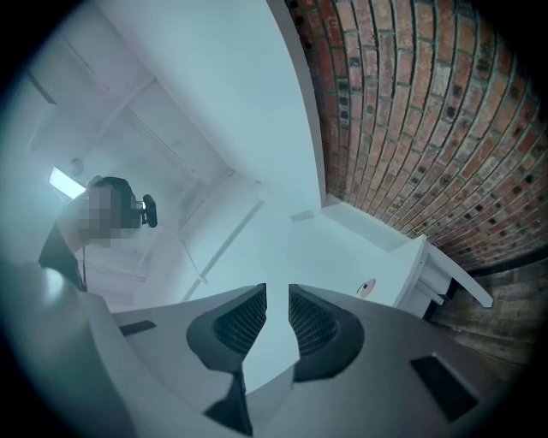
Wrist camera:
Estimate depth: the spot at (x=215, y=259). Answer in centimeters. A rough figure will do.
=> The spot at (x=215, y=259) sits about 150 cm away.
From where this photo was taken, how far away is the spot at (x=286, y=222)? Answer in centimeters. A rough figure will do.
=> I'd say 135 cm.
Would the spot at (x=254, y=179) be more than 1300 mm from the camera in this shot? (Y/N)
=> Y
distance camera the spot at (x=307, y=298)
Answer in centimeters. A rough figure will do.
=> Looks like 8 cm.
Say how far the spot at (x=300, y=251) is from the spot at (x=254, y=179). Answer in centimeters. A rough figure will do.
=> Close to 115 cm.
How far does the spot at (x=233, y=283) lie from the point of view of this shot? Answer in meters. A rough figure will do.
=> About 1.30 m.
